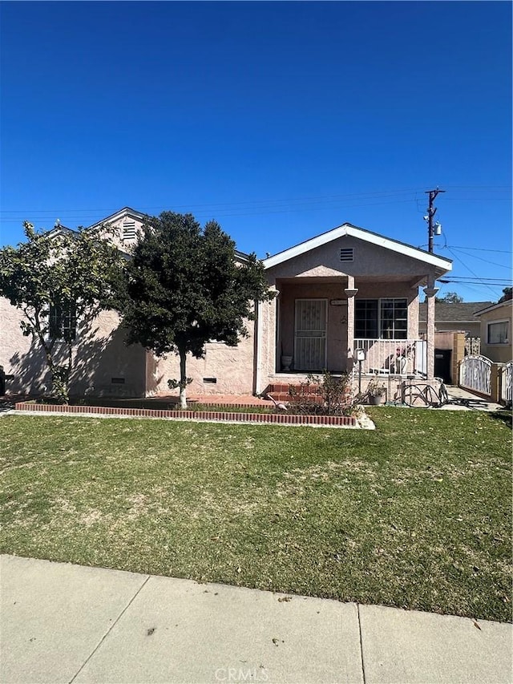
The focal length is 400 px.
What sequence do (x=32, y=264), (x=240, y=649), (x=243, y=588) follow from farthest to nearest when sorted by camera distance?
(x=32, y=264), (x=243, y=588), (x=240, y=649)

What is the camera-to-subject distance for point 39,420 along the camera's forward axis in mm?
8352

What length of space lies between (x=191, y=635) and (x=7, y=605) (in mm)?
1343

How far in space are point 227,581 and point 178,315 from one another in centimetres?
585

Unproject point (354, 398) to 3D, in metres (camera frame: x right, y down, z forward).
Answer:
(2.54, 1.47, 10.27)

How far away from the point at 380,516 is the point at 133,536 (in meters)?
2.32

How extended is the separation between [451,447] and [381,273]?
6094mm

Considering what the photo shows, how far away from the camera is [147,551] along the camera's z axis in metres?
3.28

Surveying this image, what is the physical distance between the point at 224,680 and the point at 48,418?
771 centimetres

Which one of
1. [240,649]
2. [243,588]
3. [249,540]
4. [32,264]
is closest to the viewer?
[240,649]

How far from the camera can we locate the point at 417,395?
10648 mm

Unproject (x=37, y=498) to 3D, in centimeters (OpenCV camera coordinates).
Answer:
(-239, 171, 433)

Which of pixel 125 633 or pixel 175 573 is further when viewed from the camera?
pixel 175 573

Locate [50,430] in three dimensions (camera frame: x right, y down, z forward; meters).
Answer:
(-3.88, 1.66, 7.48)

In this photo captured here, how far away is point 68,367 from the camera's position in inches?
391

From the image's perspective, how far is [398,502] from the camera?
4.20 meters

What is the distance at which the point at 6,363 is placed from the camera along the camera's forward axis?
1228cm

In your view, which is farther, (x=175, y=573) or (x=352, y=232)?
(x=352, y=232)

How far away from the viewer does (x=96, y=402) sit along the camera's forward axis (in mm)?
10133

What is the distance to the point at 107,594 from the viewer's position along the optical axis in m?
2.78

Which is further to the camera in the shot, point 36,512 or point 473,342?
point 473,342

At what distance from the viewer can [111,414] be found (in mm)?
8883

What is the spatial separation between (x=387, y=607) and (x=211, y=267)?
22.3 ft
